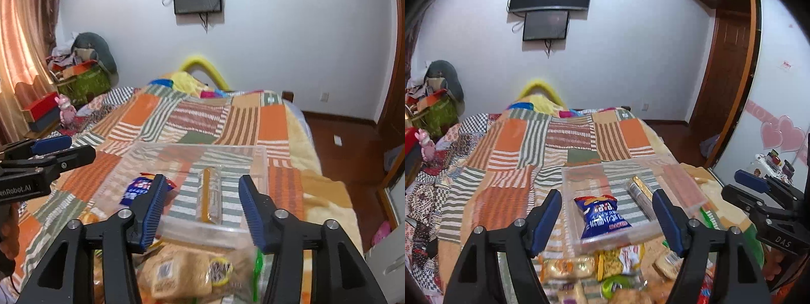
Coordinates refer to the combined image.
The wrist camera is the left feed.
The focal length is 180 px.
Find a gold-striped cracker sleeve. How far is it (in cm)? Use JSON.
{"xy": [210, 195], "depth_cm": 26.2}
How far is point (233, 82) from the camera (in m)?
1.55
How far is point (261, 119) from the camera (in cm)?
60.3
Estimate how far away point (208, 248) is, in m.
0.22
